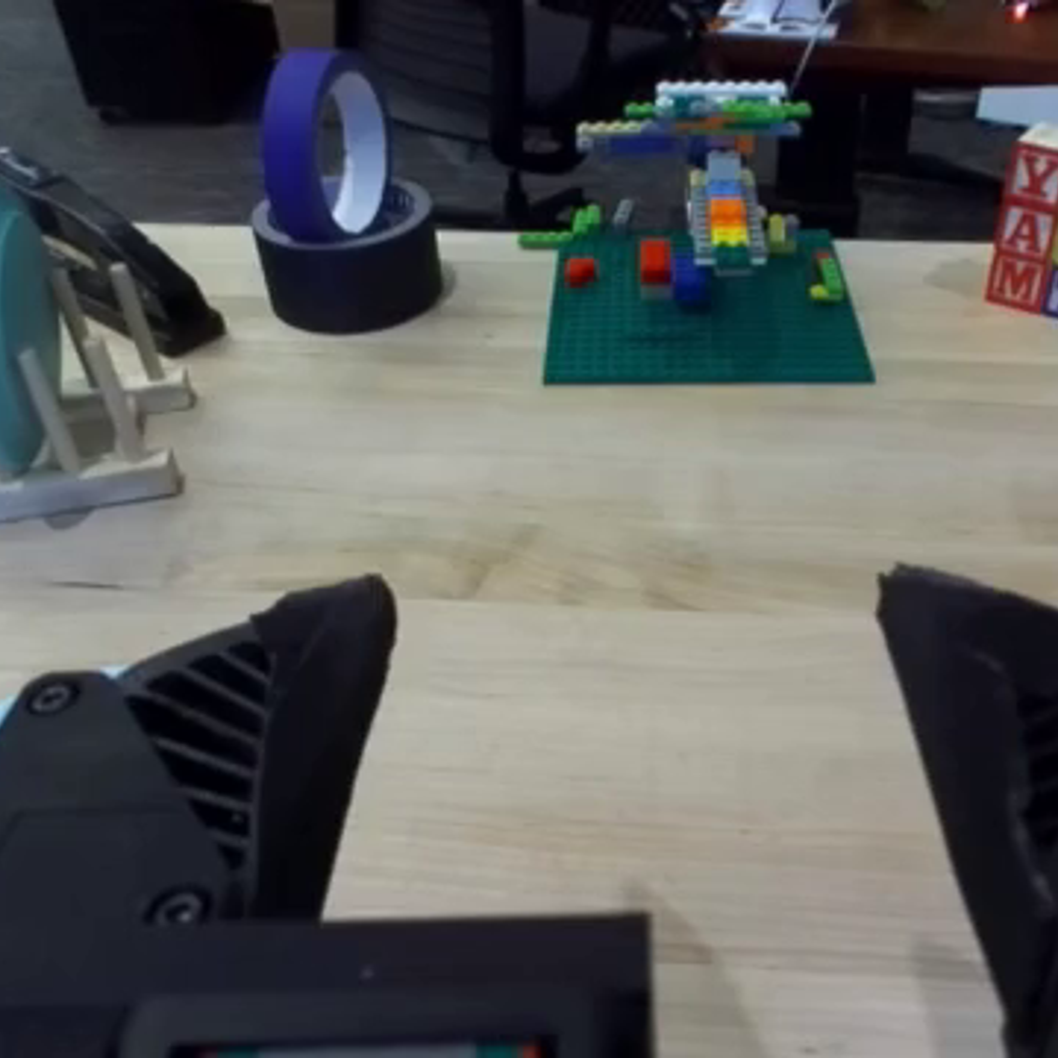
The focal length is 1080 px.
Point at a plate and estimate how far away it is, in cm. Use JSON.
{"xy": [7, 312], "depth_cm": 39.6}
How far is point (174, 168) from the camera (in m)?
2.943
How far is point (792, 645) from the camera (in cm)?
38.7
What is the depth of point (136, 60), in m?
3.060
